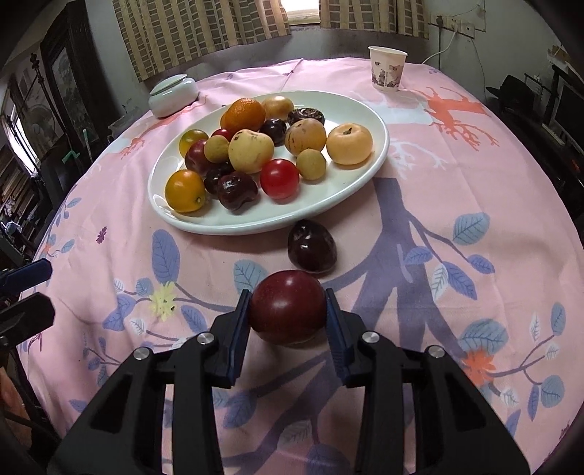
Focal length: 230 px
Question: At what distance from the camera does the dark red plum @ (288,306) appear, in inches? Number only.
Answer: 3.9

Question: Find the depth of the spot at (216,331). Use inches. Number only.
Answer: 3.4

Question: Between the spot at (166,164) and the spot at (170,359), what's closest to the camera?
Answer: spot at (170,359)

Question: Need the closer of the spot at (433,318) and the spot at (238,102) to the camera.
Answer: spot at (433,318)

Question: What distance separates the spot at (120,246) from the camera, in inches? Number only.
Answer: 7.8

